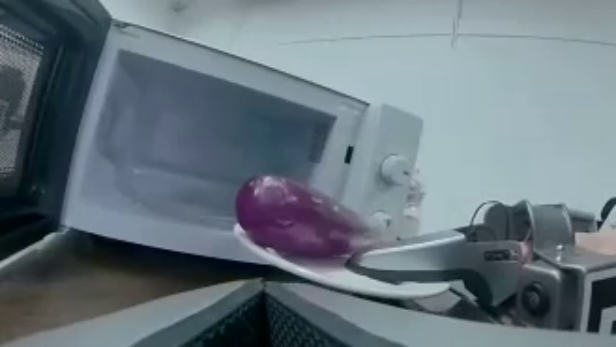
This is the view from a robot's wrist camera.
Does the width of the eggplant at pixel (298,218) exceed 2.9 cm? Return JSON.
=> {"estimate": true}
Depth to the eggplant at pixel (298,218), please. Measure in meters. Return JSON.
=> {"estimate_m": 0.167}
